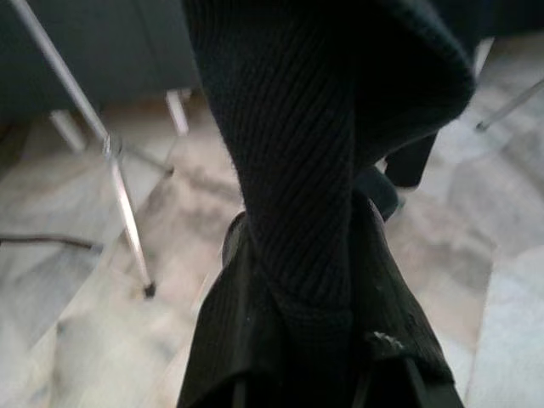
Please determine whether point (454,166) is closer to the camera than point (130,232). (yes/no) No
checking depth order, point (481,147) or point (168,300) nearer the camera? Point (168,300)
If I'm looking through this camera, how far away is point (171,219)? 1007 mm
